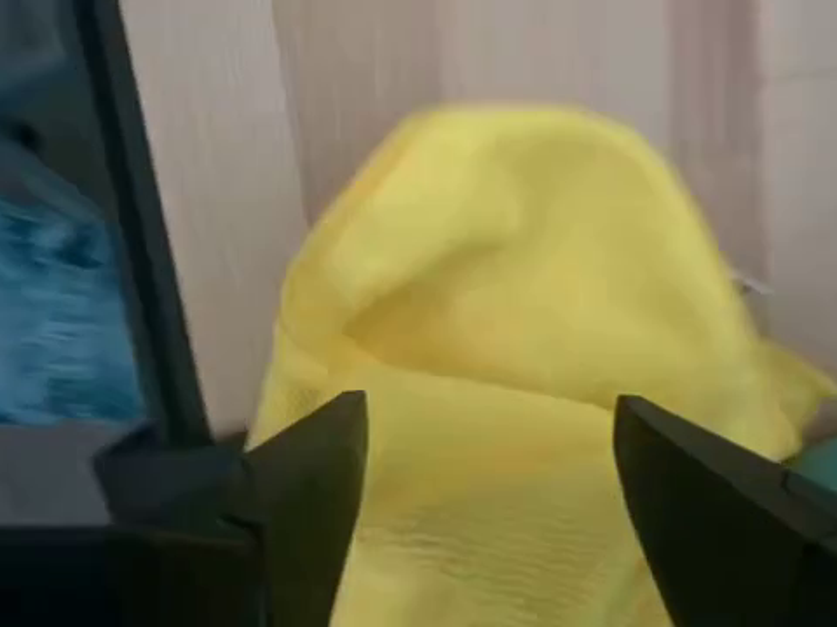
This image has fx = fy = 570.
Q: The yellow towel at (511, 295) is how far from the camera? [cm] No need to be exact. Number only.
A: 17
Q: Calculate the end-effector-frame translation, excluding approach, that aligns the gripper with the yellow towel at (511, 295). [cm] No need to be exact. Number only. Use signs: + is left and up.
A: (-1, 0)
